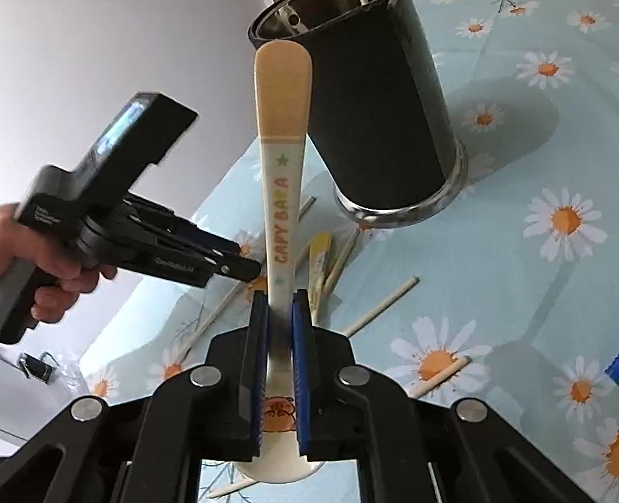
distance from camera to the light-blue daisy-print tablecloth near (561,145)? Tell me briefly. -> The light-blue daisy-print tablecloth near (561,145) sits about 251 millimeters away.
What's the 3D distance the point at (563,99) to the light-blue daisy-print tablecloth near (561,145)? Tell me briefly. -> About 62 millimeters apart.
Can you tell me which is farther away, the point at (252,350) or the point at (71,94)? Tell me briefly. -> The farther one is the point at (71,94).
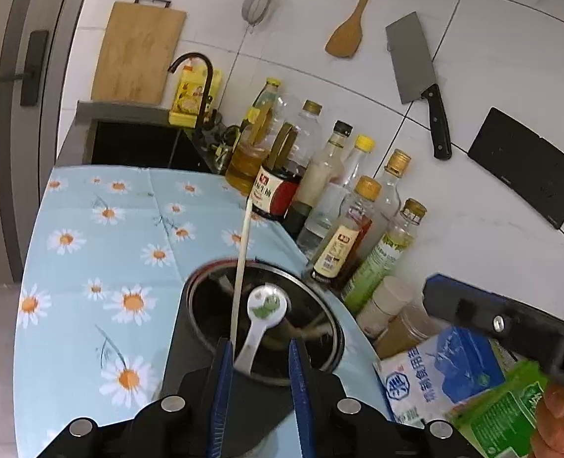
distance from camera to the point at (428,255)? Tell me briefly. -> The point at (428,255) sits about 434 millimeters away.
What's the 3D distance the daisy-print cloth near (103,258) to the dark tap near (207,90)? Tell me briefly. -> About 725 millimeters apart.
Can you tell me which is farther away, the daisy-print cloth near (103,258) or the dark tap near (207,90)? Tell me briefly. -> The farther one is the dark tap.
